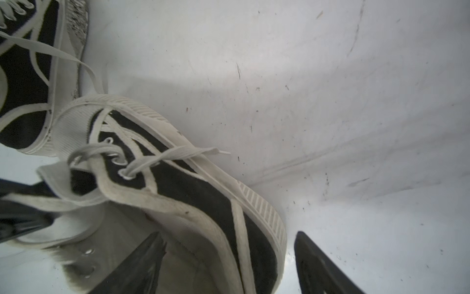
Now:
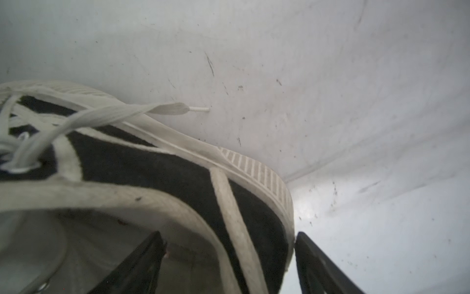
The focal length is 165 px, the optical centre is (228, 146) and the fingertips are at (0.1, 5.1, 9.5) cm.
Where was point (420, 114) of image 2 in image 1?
[403, 124]
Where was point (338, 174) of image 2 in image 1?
[330, 166]
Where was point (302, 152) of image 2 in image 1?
[301, 143]
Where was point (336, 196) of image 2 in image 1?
[328, 186]
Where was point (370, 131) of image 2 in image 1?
[360, 132]
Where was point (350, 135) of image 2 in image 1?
[341, 134]
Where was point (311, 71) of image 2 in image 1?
[312, 82]
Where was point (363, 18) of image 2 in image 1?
[354, 48]
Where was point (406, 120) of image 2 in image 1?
[391, 127]
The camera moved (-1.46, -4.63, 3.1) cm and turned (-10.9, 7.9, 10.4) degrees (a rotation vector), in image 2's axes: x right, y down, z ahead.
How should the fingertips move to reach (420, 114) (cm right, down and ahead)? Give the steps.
In image 1: (403, 124)
Lens distortion: small
Corrected for the turn = (403, 124) rotated by (10.9, -7.9, -10.4) degrees = (360, 68)
Shift in x = 360 − 420 = -60 px
Pixels from centre = 360 − 228 = 132 px
Depth = (focal length × move right − pixels from centre × move ahead) ÷ shift = (165 × (-1.46) − 132 × 3.1) ÷ (-60) = (-240.9 − 409.2) ÷ (-60) = -650.1 ÷ (-60) = 10.8 cm
Right of the camera ≈ 12.6 cm
Down from the camera ≈ -1.9 cm
From the fingertips = (right, down, depth) − fingertips = (12.6, -1.9, 10.8) − (0.1, 5.1, 9.5) = (12.5, -7.0, 1.3) cm
Is that point where the fingertips would close? no
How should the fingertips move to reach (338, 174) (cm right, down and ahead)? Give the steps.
In image 1: (330, 166)
Lens distortion: small
Corrected for the turn = (330, 166) rotated by (10.9, -7.9, -10.4) degrees = (300, 119)
Shift in y = 119 − 174 = -55 px
Pixels from centre = 119 − 146 = -27 px
Depth = (focal length × move down − pixels from centre × move ahead) ÷ shift = (165 × (-4.63) − (-27) × 3.1) ÷ (-55) = (-763.95 − (-83.7)) ÷ (-55) = -680.25 ÷ (-55) = 12.4 cm
Right of the camera ≈ 8.3 cm
Down from the camera ≈ 1.9 cm
From the fingertips = (right, down, depth) − fingertips = (8.3, 1.9, 12.4) − (0.1, 5.1, 9.5) = (8.2, -3.2, 2.9) cm
Is that point where the fingertips would close? no
